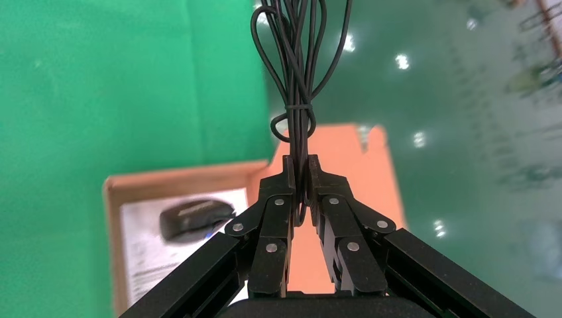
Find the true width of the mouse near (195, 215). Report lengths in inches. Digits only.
1.4

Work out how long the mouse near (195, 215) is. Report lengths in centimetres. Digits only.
8.5

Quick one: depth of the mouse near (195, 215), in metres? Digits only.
0.329

